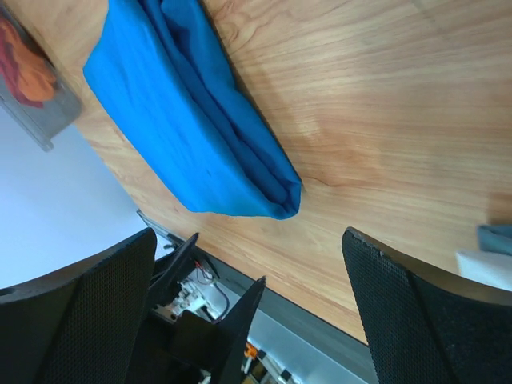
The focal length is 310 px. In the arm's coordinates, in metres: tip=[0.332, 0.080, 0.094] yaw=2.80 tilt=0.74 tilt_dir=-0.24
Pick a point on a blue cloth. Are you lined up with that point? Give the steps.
Blue cloth: pixel (157, 71)
Spot straight below the gripper: (341, 144)
Gap right in the picture ≈ -0.124 m
Gap up in the picture ≈ 0.014 m
Picture right, in the arm's axes = (cos(yaw), sin(yaw)) = (cos(2.80), sin(2.80)) = (-0.942, 0.335)
Picture up, in the arm's axes = (-sin(yaw), cos(yaw)) = (-0.335, -0.942)
Move = gap right × picture right + gap up × picture up = -0.124 × (-0.942, 0.335) + 0.014 × (-0.335, -0.942) = (0.112, -0.055) m
Target = tip + move = (0.332, 0.080) + (0.112, -0.055) = (0.444, 0.025) m
Distance to move = √(0.112² + (-0.055)²) = 0.125 m
Lined up (within 0.02 m)? 0.125 ≥ 0.02, so no
